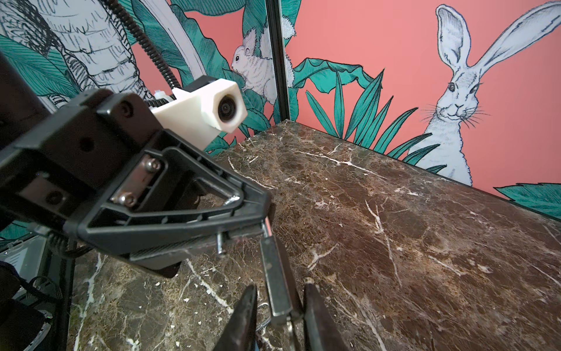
1. What's the camera depth reading for pixel 319,330? Reply in plain English.
It's 63 millimetres away.
2. What's the camera depth reading for pixel 112,78? Reply in plain English.
It's 468 millimetres away.
3. What's the camera depth reading for pixel 67,173? Reply in plain English.
It's 87 millimetres away.
4. What's the camera depth reading for pixel 234,191? Reply in plain English.
It's 102 millimetres away.
5. What's the camera depth reading for pixel 79,269? Reply in plain English.
It's 388 millimetres away.
6. What's the camera depth reading for pixel 101,283? Reply in plain English.
It's 359 millimetres away.
7. Quick one: depth of pixel 210,68? Reply in plain English.
Pixel 210,68 sits about 594 millimetres away.
